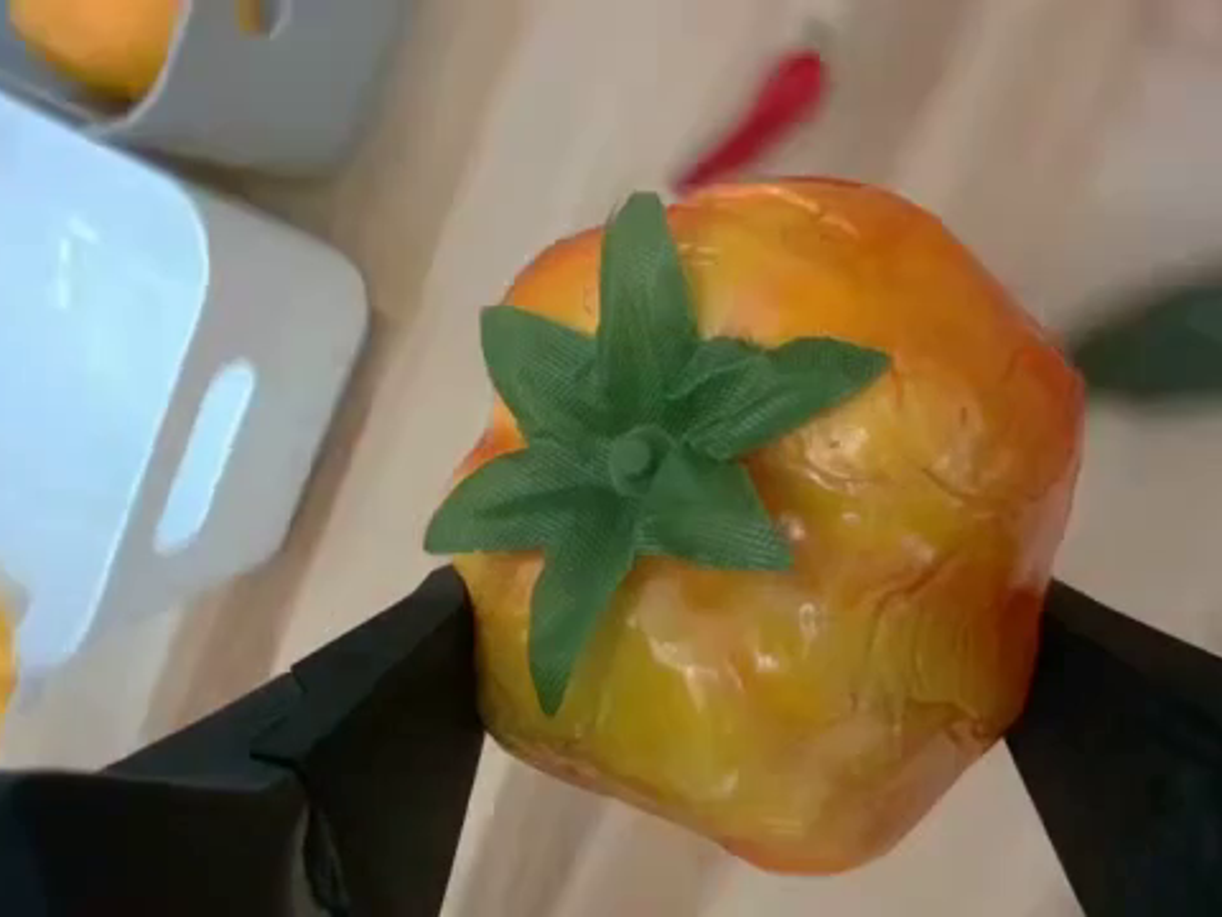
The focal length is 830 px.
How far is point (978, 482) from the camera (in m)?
0.07
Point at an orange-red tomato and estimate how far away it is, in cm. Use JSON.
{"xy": [790, 699], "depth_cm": 7.5}
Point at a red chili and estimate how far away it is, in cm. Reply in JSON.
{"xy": [785, 105], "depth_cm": 23.2}
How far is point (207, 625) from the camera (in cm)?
30.6
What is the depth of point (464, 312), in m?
0.27
